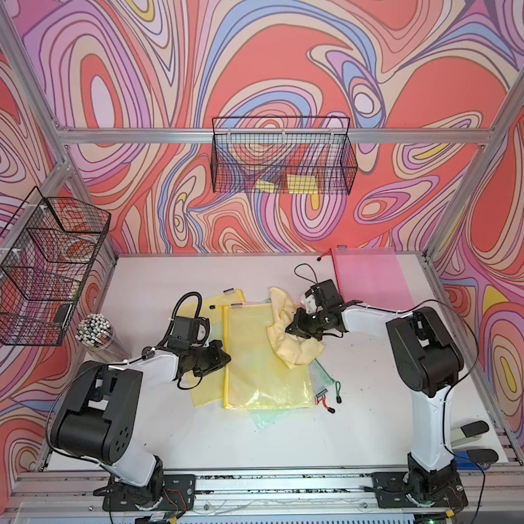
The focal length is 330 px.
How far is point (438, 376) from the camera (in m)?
0.555
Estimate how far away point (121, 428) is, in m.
0.466
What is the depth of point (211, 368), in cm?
84.1
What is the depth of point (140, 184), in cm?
104.5
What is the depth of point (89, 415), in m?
0.469
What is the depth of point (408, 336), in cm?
56.8
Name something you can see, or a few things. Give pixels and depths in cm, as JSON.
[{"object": "yellow sticky notes", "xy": [298, 186], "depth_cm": 84.5}]
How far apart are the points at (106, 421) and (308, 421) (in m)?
0.545
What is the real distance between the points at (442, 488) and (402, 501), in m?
0.096
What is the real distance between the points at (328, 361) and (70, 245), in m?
0.784
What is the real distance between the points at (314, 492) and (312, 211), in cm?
82.0
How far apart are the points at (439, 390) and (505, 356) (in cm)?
48.1
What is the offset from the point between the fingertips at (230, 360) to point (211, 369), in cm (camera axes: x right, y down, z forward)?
-4.0, 0.3, -9.2
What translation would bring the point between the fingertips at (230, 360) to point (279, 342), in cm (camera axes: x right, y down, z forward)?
14.0, -4.2, 3.7
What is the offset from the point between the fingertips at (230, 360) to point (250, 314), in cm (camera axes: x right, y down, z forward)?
5.4, -11.9, 11.6
